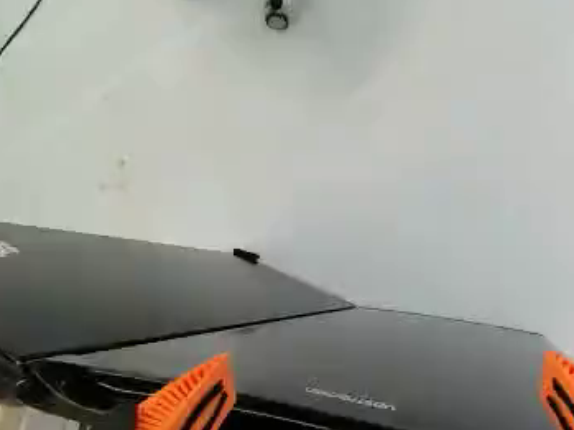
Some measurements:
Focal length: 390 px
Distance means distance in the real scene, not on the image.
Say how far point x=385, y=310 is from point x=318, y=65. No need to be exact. 72 cm
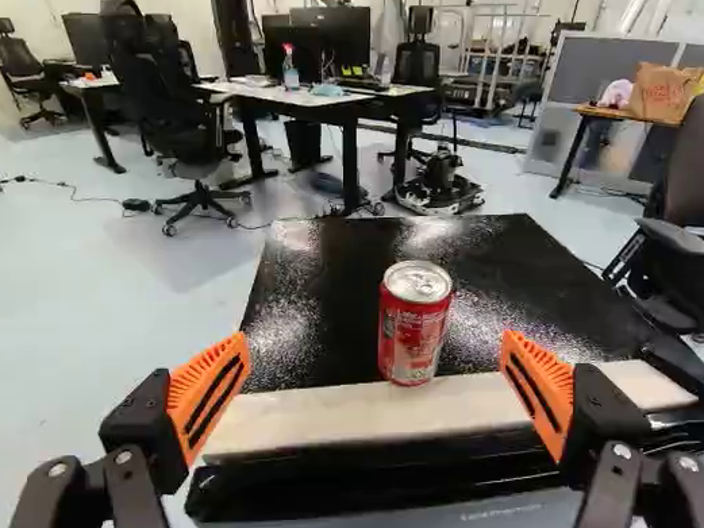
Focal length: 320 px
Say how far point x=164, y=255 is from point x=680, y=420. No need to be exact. 217 cm
